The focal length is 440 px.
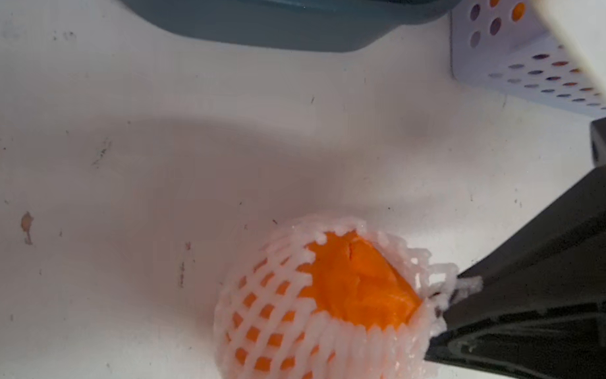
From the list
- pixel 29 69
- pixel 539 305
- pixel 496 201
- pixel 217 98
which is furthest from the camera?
pixel 496 201

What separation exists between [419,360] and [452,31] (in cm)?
18.5

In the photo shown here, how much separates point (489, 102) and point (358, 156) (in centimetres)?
10.4

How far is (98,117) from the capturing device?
0.589ft

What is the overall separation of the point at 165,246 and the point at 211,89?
0.215 feet

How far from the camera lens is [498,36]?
0.713 ft

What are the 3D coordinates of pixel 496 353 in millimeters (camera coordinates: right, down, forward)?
(68, 53, 145)

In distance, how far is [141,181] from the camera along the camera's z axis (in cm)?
18.2

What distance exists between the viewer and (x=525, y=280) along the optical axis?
13.1 cm

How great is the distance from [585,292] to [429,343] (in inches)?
2.21

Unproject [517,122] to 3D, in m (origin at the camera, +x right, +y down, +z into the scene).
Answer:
(0.139, -0.040, 0.274)

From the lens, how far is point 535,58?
8.34 inches

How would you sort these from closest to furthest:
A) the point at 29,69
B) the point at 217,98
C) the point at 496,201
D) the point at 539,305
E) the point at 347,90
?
the point at 539,305
the point at 29,69
the point at 217,98
the point at 347,90
the point at 496,201

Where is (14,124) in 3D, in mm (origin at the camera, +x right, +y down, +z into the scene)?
(-102, -21, 169)

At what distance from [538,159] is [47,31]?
27.1 cm

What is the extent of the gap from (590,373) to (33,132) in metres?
0.208

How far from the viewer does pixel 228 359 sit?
0.457ft

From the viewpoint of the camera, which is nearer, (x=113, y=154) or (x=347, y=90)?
(x=113, y=154)

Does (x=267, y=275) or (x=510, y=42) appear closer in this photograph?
(x=267, y=275)

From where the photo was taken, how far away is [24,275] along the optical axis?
164mm

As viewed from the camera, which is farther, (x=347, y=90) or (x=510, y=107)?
(x=510, y=107)

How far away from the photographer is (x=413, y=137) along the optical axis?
9.40 inches

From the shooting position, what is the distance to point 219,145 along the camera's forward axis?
0.644 ft
